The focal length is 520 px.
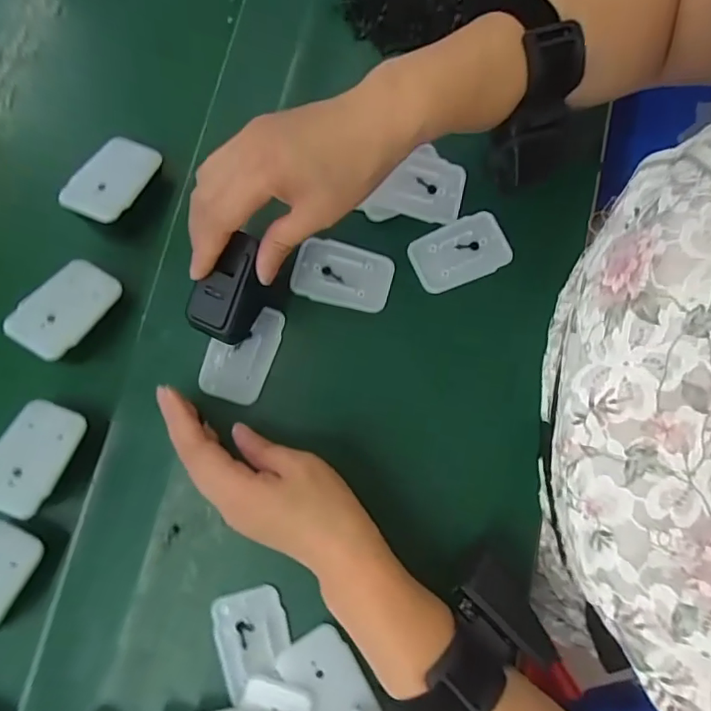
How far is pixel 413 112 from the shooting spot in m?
0.268

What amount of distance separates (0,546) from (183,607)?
0.392 ft

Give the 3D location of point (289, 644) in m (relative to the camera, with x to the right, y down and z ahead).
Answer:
(-0.041, 0.183, 0.327)

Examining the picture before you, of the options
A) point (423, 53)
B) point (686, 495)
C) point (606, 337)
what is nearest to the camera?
point (686, 495)

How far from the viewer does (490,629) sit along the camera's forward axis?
0.295 metres

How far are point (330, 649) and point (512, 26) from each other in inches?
14.83

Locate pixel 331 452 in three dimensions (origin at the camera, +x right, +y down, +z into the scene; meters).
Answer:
(-0.016, 0.066, 0.354)

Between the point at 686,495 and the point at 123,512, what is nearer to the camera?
the point at 686,495

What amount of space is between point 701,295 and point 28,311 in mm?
370

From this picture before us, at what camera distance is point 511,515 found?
33.8 centimetres

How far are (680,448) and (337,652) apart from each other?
0.241 m

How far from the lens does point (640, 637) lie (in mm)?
184

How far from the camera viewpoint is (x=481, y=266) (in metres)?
0.376

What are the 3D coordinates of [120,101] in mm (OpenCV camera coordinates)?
(-218, -235, 478)

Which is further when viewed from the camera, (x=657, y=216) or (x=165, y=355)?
(x=165, y=355)

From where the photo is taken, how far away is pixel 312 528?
27.7 cm

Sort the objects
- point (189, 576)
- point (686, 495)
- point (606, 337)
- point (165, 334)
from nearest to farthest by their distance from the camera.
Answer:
1. point (686, 495)
2. point (606, 337)
3. point (189, 576)
4. point (165, 334)

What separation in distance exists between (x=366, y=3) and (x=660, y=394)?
1.207 feet

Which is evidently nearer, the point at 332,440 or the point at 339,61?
the point at 332,440

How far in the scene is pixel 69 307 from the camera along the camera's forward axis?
0.341m

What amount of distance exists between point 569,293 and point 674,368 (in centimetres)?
16.4

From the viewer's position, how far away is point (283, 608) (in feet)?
1.089

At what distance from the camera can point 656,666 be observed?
18.0 cm
